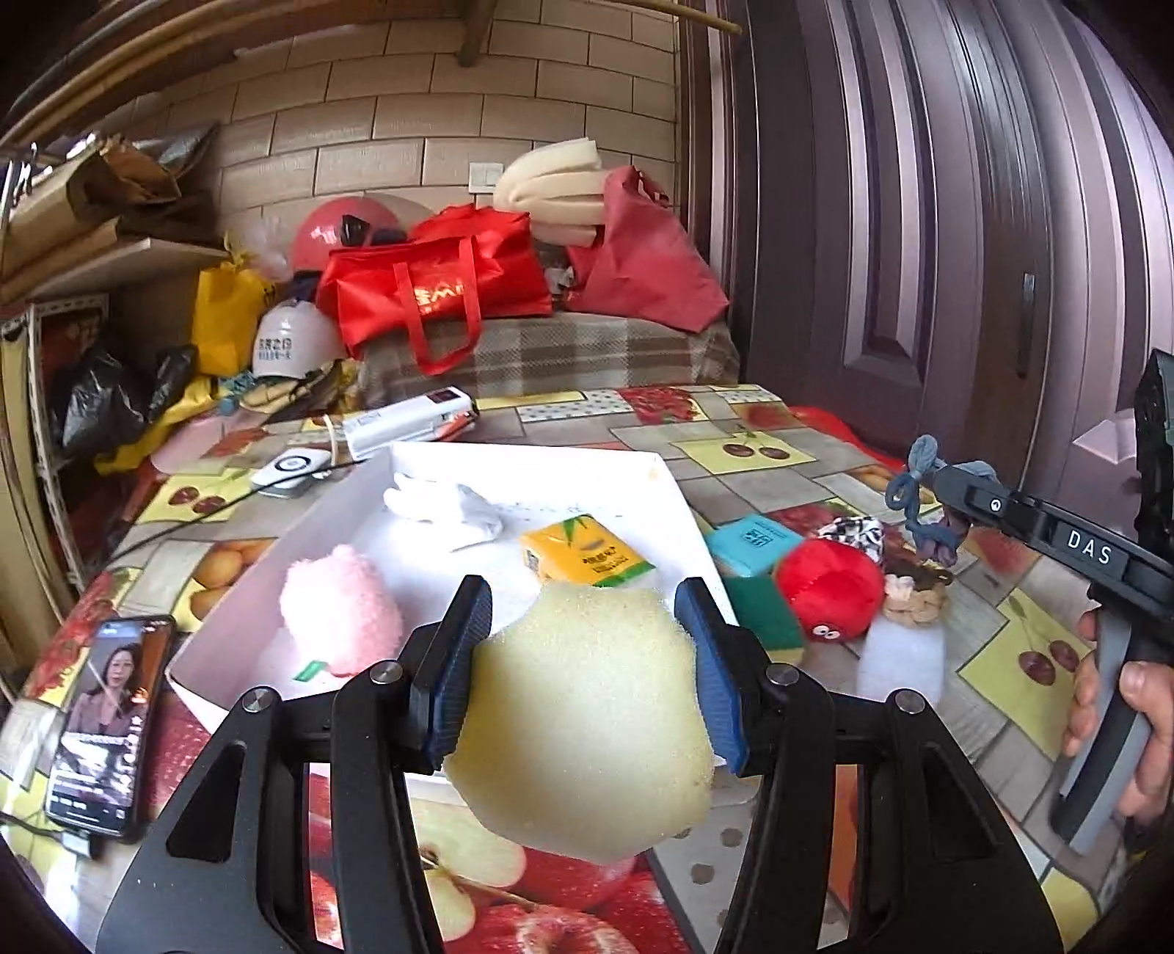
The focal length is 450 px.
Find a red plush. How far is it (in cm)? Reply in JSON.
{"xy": [830, 591], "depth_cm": 21.4}
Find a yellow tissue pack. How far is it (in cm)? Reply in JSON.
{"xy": [584, 558], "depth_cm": 26.0}
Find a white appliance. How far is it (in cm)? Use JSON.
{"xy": [412, 423], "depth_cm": 47.6}
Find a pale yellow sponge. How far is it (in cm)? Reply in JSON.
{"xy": [588, 734], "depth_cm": 8.4}
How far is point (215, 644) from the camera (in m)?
0.158
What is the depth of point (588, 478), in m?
0.403
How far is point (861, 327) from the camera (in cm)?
78.4
